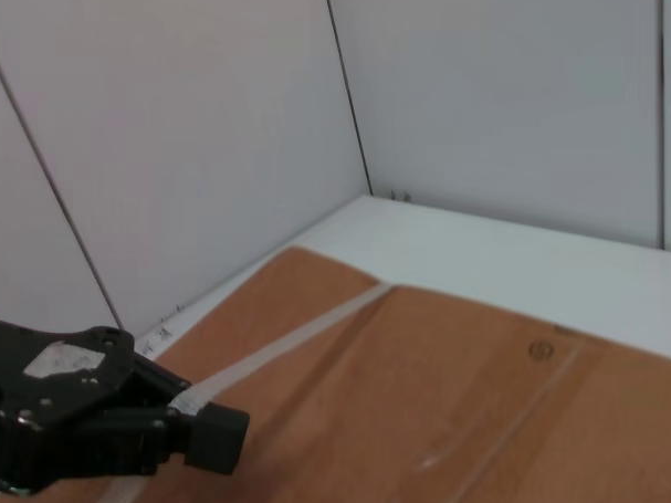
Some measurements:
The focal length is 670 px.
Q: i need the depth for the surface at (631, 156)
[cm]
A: 65.6
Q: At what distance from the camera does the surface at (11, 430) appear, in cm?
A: 32.1
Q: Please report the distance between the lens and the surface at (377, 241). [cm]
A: 86.3
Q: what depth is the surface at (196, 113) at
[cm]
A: 79.3
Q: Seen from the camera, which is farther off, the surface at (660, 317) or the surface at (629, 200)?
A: surface at (629, 200)
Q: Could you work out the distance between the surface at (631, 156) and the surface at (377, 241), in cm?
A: 32.3
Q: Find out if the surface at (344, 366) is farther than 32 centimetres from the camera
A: yes
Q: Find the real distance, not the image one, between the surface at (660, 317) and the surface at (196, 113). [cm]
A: 54.0
